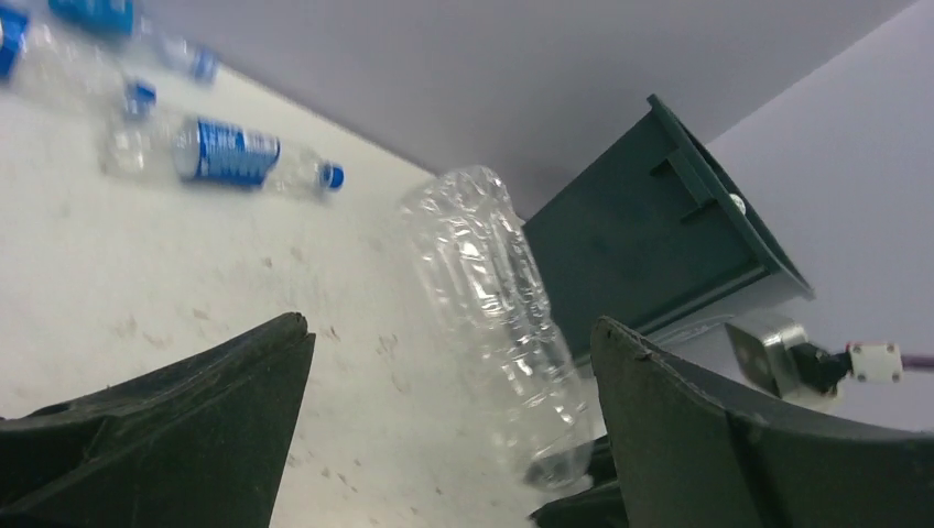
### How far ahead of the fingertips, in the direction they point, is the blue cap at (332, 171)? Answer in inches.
13.8 inches

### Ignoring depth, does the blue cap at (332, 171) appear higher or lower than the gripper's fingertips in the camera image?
Higher

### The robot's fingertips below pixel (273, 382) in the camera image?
No

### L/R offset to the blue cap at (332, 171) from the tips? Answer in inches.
Left 5.9 inches

